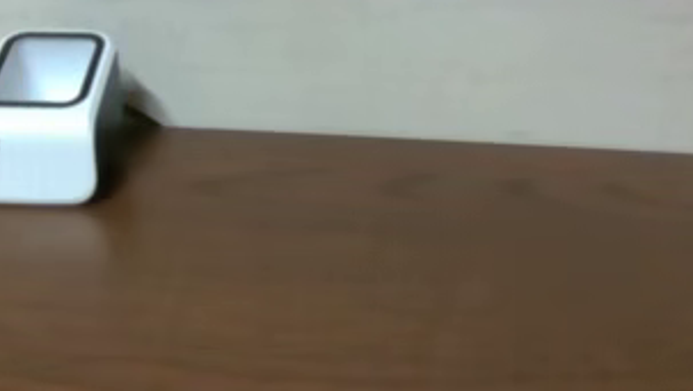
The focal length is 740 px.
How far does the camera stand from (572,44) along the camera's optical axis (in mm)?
581

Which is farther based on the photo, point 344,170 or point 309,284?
point 344,170

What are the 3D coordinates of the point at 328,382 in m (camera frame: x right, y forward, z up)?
(-0.009, 0.354, -0.091)

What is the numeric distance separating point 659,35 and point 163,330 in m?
0.43

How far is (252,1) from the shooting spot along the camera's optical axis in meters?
0.58

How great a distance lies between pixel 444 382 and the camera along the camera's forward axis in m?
0.36

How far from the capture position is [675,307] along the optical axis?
422 millimetres

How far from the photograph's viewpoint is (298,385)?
0.35 m

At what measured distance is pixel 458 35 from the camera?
1.910 feet

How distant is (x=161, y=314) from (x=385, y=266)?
135 mm

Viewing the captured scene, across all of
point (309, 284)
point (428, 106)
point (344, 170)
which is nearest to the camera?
point (309, 284)

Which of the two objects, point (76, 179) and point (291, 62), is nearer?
point (76, 179)

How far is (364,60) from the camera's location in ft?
1.95

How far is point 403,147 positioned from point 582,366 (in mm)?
276

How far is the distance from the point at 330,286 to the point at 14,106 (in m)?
0.24

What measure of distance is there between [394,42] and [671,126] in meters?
0.24

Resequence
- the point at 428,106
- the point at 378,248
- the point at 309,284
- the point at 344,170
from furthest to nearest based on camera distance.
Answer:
the point at 428,106
the point at 344,170
the point at 378,248
the point at 309,284

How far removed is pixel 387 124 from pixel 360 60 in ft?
0.19

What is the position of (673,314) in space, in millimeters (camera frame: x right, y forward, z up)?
(184, 415, -67)

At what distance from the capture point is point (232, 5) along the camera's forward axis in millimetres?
579

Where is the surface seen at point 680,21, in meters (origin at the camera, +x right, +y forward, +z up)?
(0.253, 0.569, 0.131)

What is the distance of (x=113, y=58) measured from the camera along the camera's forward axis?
531 mm
